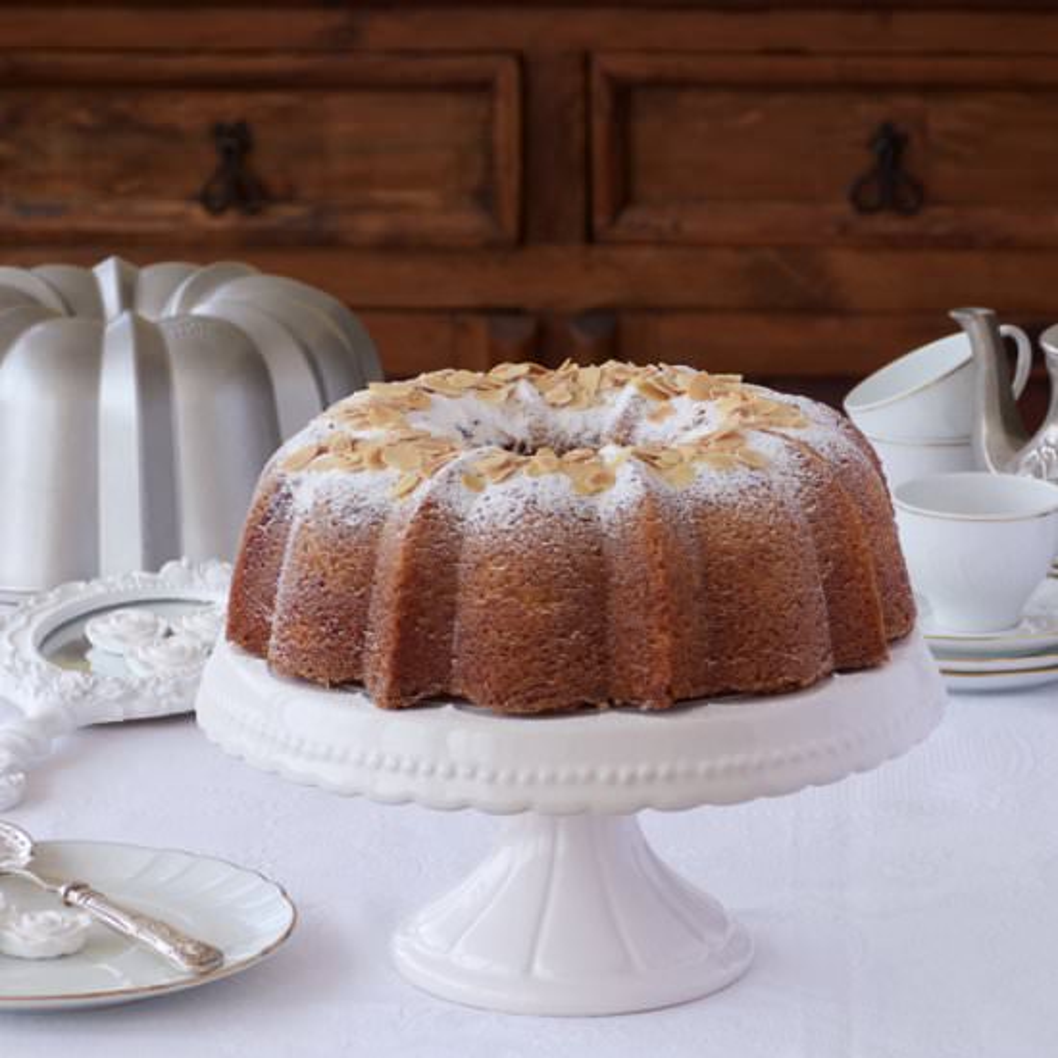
| farthest of the bundt cake at x=568, y=541 and the teapot spout at x=991, y=393 | The teapot spout. |
| farthest of the white cake stand at x=568, y=818 and the dark metal drawer handle at x=233, y=174 | The dark metal drawer handle. |
| farthest of the point at x=266, y=377 and the point at x=947, y=787 | The point at x=266, y=377. |
| farthest of the white teacup at x=930, y=391 and the point at x=222, y=693 | The white teacup at x=930, y=391. |
| the point at x=568, y=764 depth value | 1.2 m. |
| the point at x=222, y=693 / the teapot spout at x=991, y=393 distance | 0.6 m. |
